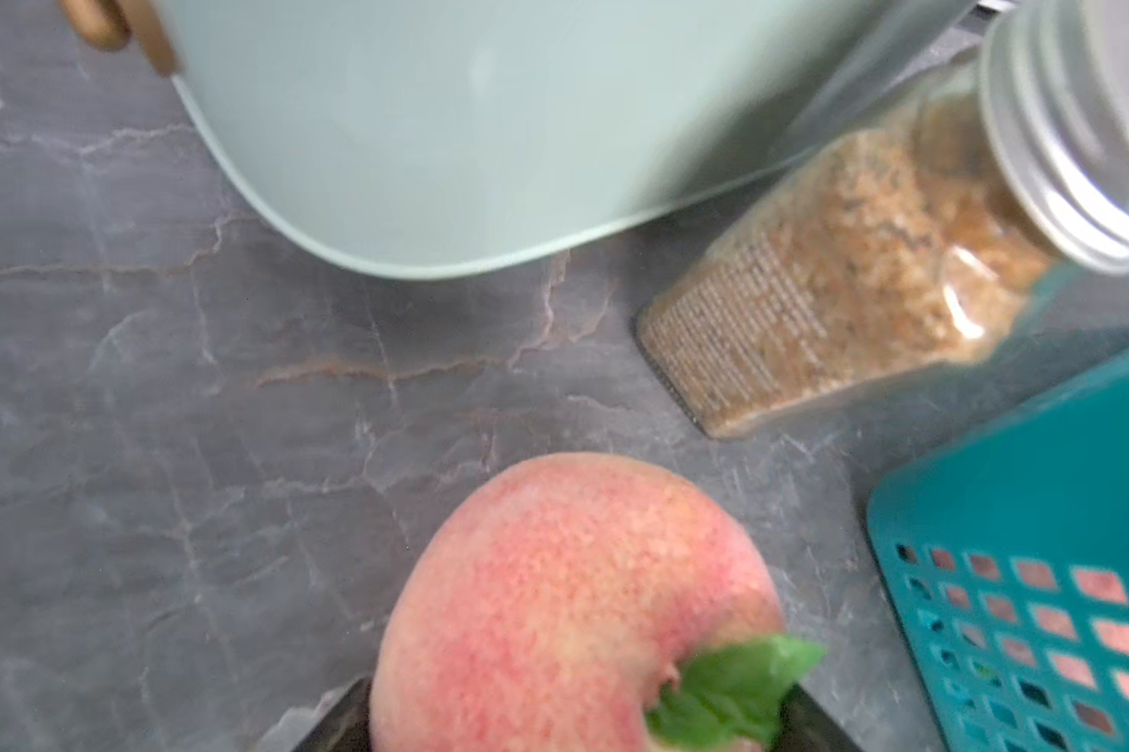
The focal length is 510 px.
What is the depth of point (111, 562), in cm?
11.5
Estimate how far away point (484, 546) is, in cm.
7.8
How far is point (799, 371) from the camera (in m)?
0.120
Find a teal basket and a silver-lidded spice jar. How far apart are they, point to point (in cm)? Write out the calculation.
Teal basket: pixel (1090, 546), depth ≈ 10.5 cm
Silver-lidded spice jar: pixel (1085, 143), depth ≈ 6.7 cm
Offset in the image plane ≈ 7.1 cm
Depth offset = 10.5 - 6.7 = 3.8 cm
Straight-line distance = sqrt(offset in the image plane^2 + depth offset^2) = sqrt(7.1^2 + 3.8^2) = 8.1 cm
